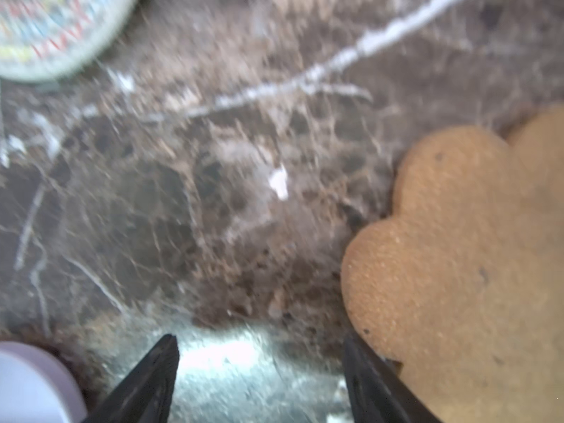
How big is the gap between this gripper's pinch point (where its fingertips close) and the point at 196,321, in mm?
30

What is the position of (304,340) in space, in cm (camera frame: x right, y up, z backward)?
(0.9, -5.2, -10.4)

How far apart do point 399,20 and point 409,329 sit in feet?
0.35

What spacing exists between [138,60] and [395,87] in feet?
0.34

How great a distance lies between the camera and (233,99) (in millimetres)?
94

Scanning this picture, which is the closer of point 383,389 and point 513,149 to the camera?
point 383,389

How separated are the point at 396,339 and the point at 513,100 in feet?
0.30

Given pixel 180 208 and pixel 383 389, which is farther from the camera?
pixel 180 208

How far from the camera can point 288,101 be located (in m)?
0.09

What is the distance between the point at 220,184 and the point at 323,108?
50 mm

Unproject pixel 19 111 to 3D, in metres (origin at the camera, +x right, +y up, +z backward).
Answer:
(-0.119, 0.043, -0.095)

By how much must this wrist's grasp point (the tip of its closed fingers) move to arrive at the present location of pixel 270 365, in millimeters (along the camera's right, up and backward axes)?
(5, -14, -12)

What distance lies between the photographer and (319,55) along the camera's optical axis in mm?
92

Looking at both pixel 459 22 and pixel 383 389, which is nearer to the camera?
pixel 383 389

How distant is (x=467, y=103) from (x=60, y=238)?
6.99 inches

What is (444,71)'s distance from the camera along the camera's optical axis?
0.305 ft

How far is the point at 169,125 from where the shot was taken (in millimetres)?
95

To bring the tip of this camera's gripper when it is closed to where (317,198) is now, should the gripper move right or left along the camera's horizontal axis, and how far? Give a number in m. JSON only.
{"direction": "right", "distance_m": 0.025}

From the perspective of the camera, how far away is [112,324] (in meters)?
0.10

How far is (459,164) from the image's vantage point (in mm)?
90

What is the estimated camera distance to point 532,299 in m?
0.10

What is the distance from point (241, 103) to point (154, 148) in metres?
0.04

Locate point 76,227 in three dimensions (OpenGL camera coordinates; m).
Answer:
(-0.095, -0.007, -0.100)

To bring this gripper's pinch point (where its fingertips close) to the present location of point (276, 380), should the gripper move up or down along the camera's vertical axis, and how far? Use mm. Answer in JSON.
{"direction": "down", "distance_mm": 20}

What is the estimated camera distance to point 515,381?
0.10 metres
